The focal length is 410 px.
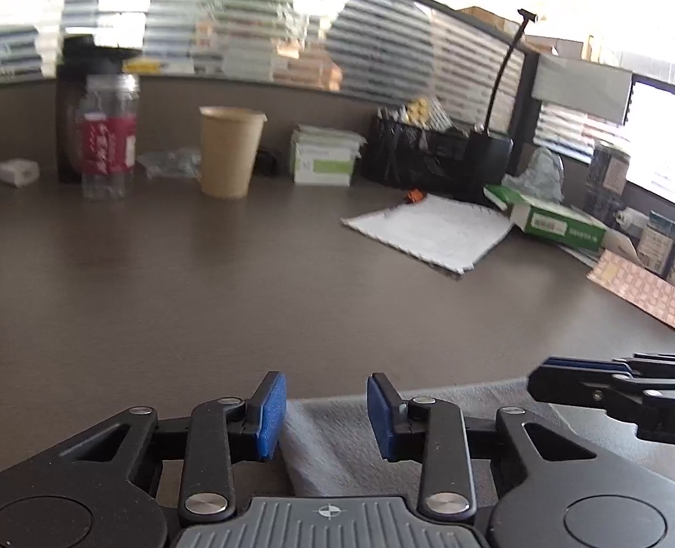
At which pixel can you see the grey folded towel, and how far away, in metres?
(330, 442), 0.165 metres

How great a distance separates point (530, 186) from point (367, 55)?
1.182ft

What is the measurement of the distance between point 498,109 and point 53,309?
0.886m

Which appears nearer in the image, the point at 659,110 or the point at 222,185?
the point at 222,185

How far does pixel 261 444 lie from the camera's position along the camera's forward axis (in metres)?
0.092

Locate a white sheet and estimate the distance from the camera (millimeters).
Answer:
(434,232), 452 millimeters

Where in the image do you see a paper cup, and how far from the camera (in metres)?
(229, 150), 0.415 metres

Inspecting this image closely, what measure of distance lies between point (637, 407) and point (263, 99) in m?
0.584

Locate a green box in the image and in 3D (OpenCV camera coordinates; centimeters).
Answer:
[555, 221], at (30.6, -7.6, 51.7)

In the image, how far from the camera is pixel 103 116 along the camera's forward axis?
13.41 inches

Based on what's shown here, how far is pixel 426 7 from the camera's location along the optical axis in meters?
0.608

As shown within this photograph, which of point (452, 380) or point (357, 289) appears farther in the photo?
point (357, 289)

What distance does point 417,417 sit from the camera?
0.102 metres

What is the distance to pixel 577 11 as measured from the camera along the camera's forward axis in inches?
127.96

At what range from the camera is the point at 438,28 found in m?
0.640

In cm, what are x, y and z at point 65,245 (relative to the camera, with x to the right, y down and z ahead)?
(-21.9, -2.5, 27.8)

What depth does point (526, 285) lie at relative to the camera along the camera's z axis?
1.247 ft

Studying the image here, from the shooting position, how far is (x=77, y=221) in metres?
0.319

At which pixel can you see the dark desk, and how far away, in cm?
[221,295], 26.2 cm

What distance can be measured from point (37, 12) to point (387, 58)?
56.0cm

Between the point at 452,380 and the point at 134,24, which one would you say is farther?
the point at 134,24

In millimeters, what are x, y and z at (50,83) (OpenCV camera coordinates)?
(-375, -257, 397)

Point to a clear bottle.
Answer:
[109, 136]
